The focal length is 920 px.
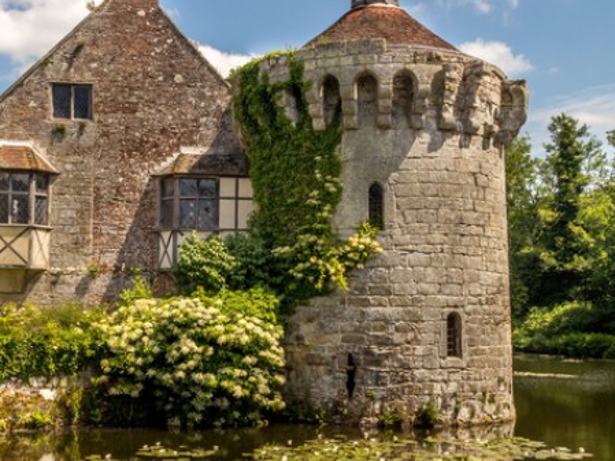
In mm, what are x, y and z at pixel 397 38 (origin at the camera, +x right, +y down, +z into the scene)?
(1776, -3786, 18336)

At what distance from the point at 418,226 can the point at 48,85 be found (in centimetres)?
937

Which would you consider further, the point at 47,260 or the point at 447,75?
the point at 47,260

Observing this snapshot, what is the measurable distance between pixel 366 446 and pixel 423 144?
5819 millimetres

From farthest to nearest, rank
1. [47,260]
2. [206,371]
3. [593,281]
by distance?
1. [593,281]
2. [47,260]
3. [206,371]

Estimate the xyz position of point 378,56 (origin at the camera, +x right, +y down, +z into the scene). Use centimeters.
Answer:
(127, -312, 1665)

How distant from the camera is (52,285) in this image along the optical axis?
20.2m

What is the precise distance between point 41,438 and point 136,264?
6.15 m

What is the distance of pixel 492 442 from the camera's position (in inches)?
595

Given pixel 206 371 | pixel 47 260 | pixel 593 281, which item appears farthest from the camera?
pixel 593 281

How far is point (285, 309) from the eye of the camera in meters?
17.2

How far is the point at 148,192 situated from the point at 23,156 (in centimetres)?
285

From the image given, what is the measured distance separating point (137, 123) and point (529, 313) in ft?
94.3

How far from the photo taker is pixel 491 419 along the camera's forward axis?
56.1 ft

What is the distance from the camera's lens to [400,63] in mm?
16685

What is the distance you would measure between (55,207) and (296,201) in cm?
624

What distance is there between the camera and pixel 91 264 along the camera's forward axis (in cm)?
2045

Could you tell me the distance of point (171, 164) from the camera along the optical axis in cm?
2071

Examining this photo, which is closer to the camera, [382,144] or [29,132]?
[382,144]

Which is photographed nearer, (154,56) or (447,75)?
(447,75)

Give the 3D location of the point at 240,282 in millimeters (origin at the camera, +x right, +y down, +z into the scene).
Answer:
(-1287, 996, 17501)

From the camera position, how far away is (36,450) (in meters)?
14.1

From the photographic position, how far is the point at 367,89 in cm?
1704
